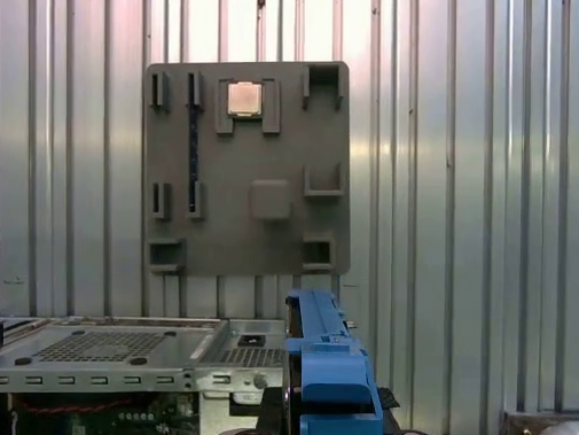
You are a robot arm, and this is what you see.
distance from camera to the spot at pixel (295,396): 0.123 m
farther target (the spot at pixel (391,18), the spot at pixel (211,348)): The spot at pixel (391,18)
the spot at pixel (531,343) z-depth: 0.471 m
viewer distance to the spot at pixel (84,25): 0.482 m
depth at the spot at pixel (303,256): 0.466 m
